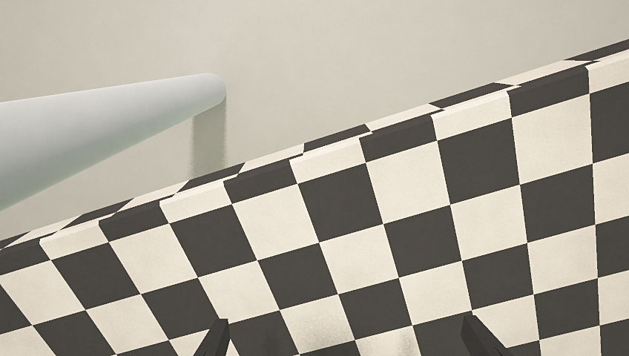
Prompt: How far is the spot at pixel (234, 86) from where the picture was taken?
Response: 938 mm

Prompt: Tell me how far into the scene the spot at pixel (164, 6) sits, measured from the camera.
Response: 868 mm

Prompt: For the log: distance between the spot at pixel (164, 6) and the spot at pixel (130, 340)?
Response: 903 mm

